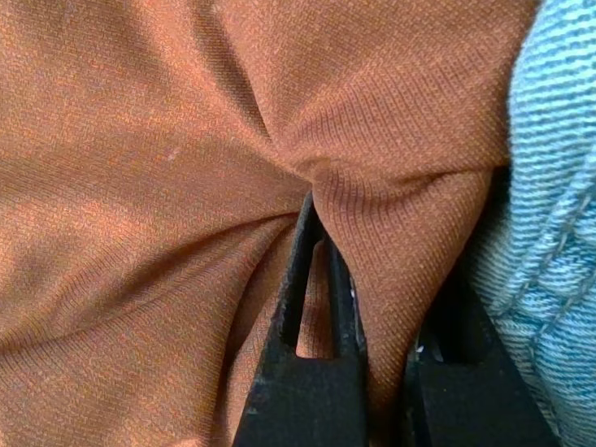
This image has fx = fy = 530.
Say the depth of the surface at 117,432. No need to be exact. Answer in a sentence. The distance from the camera to the surface at 117,432 is 6 in.
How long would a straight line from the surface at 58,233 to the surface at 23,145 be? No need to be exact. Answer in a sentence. Taking depth into account, the surface at 58,233 and the surface at 23,145 are 1 in apart.
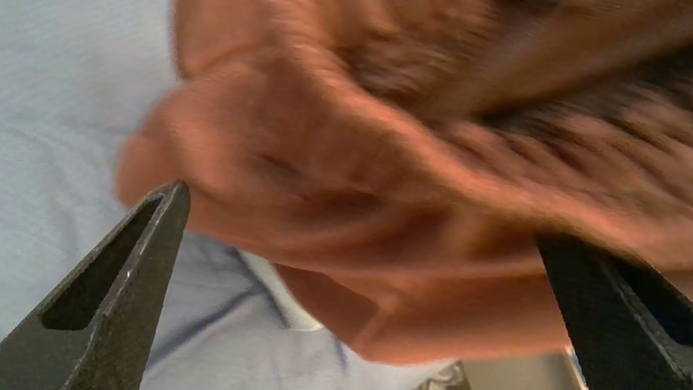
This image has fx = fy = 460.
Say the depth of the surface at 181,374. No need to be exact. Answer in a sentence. The distance from the camera to the surface at 181,374 is 16 in.
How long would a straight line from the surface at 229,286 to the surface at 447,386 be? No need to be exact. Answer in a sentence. Taking depth into account, the surface at 229,286 and the surface at 447,386 are 34 in apart.
